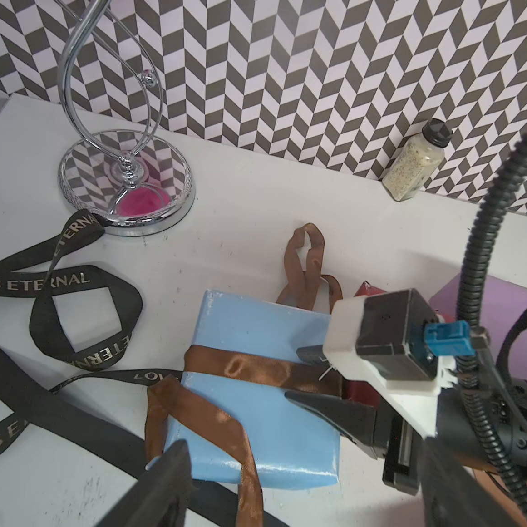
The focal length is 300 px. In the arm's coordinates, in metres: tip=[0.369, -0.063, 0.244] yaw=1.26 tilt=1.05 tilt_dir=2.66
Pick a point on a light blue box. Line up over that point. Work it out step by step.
Light blue box: at (241, 323)
Going straight down, the gripper lands at: (222, 455)
Offset right in the image ≈ 0.009 m
Offset up in the image ≈ 0.094 m
Image right, in the arm's axes = (cos(yaw), sin(yaw)) = (cos(1.26), sin(1.26)) = (0.306, 0.952)
Image up, in the arm's axes = (-sin(yaw), cos(yaw)) = (-0.952, 0.306)
Move = offset right × image right + offset up × image up = 0.009 × (0.306, 0.952) + 0.094 × (-0.952, 0.306) = (-0.087, 0.037) m
Goal = tip + move = (0.369, -0.063) + (-0.087, 0.037) = (0.282, -0.026) m
Length of the move = √((-0.087)² + 0.037²) = 0.095 m
Lined up already (within 0.02 m)? 0.095 ≥ 0.02, so no
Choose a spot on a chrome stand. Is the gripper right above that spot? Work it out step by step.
Chrome stand: at (123, 172)
Going straight down, the gripper lands at: (222, 455)
Offset right in the image ≈ -0.145 m
Offset up in the image ≈ 0.291 m
Image right, in the arm's axes = (cos(yaw), sin(yaw)) = (cos(1.26), sin(1.26)) = (0.306, 0.952)
Image up, in the arm's axes = (-sin(yaw), cos(yaw)) = (-0.952, 0.306)
Move = offset right × image right + offset up × image up = -0.145 × (0.306, 0.952) + 0.291 × (-0.952, 0.306) = (-0.321, -0.049) m
Goal = tip + move = (0.369, -0.063) + (-0.321, -0.049) = (0.048, -0.112) m
Length of the move = √((-0.321)² + (-0.049)²) = 0.325 m
Lined up (within 0.02 m)? 0.325 ≥ 0.02, so no
